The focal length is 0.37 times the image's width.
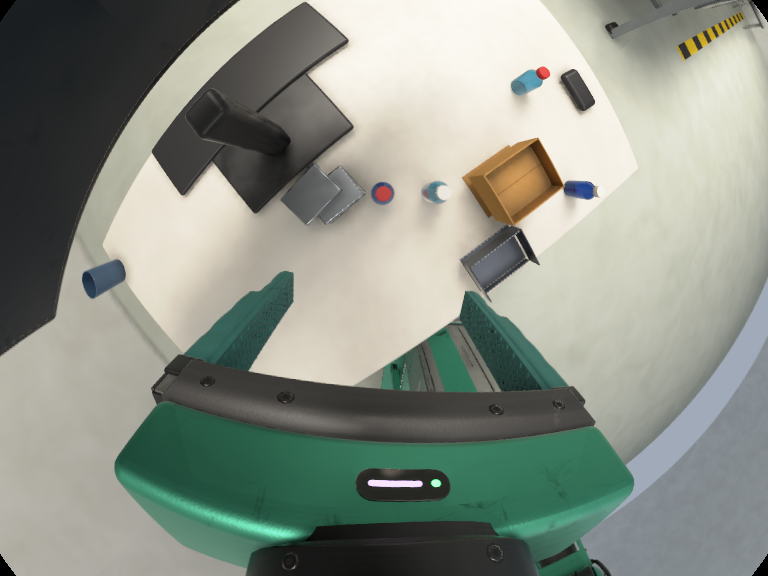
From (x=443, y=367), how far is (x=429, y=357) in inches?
2.65

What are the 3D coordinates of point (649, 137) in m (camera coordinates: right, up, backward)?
(1.748, 0.991, -1.064)

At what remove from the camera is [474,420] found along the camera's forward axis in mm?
67

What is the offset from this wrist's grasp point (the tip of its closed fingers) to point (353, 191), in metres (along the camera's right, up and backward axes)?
(-0.050, 0.177, -0.269)

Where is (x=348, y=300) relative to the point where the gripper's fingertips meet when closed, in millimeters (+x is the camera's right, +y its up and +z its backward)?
(-71, -20, -383)

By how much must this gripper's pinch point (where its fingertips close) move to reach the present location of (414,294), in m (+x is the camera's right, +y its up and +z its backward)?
(0.068, -0.008, -0.383)

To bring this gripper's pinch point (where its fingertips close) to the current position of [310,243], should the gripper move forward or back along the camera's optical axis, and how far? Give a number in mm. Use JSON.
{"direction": "forward", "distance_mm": 339}

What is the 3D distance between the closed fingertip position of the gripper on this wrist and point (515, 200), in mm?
373

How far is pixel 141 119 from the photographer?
38.44 inches

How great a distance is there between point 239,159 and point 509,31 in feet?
2.11

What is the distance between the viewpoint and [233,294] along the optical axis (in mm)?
579

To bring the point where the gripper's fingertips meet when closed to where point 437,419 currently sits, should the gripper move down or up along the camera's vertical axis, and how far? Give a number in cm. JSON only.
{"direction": "down", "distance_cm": 2.8}

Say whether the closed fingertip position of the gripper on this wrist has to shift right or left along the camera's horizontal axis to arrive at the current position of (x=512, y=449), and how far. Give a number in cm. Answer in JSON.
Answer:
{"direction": "right", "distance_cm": 3.5}

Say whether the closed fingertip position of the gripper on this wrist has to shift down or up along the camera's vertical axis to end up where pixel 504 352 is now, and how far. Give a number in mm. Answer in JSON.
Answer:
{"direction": "down", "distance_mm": 28}

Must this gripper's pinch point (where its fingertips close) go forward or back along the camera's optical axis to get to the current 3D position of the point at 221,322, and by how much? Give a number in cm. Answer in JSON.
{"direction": "back", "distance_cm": 9.2}

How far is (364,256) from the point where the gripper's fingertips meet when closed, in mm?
360

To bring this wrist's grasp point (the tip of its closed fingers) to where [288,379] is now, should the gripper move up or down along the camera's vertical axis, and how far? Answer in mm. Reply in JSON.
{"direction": "down", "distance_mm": 20}

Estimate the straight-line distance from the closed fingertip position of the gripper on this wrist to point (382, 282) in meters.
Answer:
0.37

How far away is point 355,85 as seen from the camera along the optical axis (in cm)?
44.1

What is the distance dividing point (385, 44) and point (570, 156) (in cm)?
46.3
